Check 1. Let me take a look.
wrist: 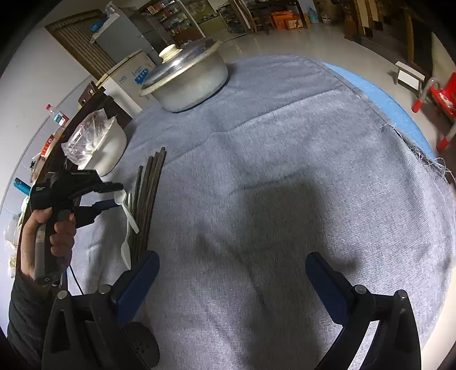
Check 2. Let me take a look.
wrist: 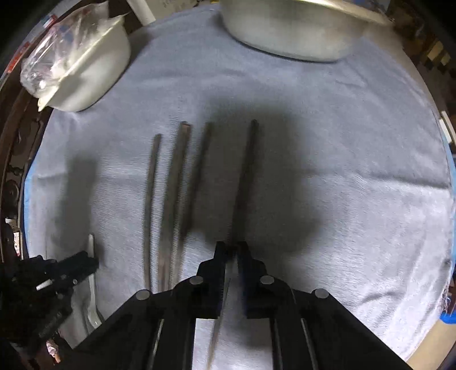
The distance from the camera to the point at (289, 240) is 121 millimetres.
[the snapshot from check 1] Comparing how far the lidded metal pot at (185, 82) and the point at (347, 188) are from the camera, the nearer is the point at (347, 188).
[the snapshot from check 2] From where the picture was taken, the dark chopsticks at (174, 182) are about 135 millimetres away.
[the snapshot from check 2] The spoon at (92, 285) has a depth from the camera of 136 millimetres.
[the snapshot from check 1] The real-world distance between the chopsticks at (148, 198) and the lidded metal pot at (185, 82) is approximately 226 millimetres.
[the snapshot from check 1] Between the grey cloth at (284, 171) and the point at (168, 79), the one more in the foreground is the grey cloth at (284, 171).
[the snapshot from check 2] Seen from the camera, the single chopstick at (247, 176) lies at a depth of 129 millimetres.
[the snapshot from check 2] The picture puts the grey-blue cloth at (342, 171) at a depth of 120 millimetres.
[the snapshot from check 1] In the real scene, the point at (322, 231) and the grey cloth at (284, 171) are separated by 76 millimetres, point to point.
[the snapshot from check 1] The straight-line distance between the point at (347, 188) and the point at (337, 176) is 17 millimetres.
